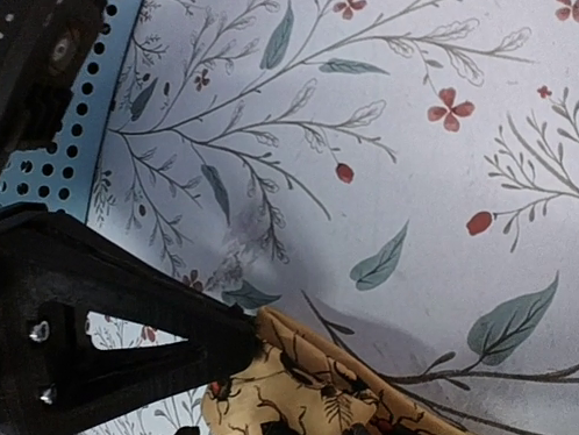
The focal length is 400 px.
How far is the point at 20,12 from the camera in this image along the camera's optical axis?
7.5 cm

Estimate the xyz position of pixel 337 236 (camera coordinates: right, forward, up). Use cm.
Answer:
(1.6, 13.5, -0.7)

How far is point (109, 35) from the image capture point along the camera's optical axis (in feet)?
0.784

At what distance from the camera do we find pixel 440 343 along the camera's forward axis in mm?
108

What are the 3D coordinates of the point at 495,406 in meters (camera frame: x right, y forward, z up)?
(0.060, 0.095, -0.053)

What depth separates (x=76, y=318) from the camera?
11.5 cm

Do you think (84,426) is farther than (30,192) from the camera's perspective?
No

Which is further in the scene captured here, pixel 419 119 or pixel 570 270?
pixel 419 119

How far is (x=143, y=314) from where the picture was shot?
10.1 centimetres

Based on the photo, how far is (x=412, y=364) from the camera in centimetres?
11.3

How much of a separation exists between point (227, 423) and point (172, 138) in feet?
0.479

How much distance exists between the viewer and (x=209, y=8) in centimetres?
19.9

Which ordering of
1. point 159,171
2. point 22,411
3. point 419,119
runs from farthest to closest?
1. point 159,171
2. point 419,119
3. point 22,411

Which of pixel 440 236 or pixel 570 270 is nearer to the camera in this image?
pixel 570 270

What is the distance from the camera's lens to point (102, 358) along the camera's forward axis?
122mm

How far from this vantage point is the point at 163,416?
186 mm

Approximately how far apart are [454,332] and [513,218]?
37 mm

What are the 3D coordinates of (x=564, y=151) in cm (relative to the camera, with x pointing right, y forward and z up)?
(7.6, 9.2, 1.9)

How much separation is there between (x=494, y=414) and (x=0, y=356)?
0.461 ft

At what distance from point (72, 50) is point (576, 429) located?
180 millimetres

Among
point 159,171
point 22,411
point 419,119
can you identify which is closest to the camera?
point 22,411

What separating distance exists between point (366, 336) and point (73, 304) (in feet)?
0.293

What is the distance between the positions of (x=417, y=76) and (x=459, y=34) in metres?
0.021
